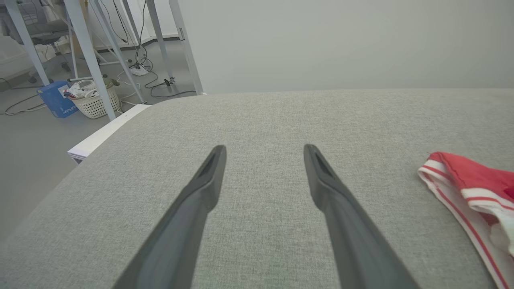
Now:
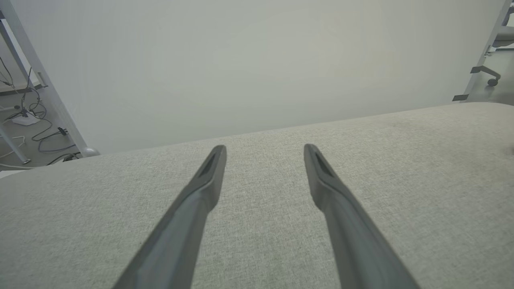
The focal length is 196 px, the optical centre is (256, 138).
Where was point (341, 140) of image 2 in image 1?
[441, 101]
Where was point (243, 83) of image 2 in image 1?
[342, 46]
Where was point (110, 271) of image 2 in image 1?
[275, 148]
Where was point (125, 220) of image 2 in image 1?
[274, 127]
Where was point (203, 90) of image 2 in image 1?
[304, 50]
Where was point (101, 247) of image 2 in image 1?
[264, 138]
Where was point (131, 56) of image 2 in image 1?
[251, 18]
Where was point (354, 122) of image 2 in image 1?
[456, 90]
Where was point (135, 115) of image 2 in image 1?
[243, 69]
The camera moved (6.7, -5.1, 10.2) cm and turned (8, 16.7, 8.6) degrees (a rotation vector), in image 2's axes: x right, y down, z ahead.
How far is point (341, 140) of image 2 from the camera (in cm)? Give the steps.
Same point in image 1: (441, 101)
Lens distortion: too large to triangulate
Depth ≈ 28.7 cm
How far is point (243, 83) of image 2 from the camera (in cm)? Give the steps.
Same point in image 1: (342, 46)
Lens distortion: small
Without the rotation = (342, 46) rotated by (-8, -16.7, -8.6) degrees = (267, 76)
Shift in x = 267 − 243 = 24 px
Pixels from centre = 267 − 256 = 11 px
Depth = (focal length × move right − pixels from centre × move ahead) ÷ shift = (196 × 6.7 − 11 × 10.2) ÷ 24 = (1313.2 − 112.2) ÷ 24 = 1201 ÷ 24 = 50.0 cm
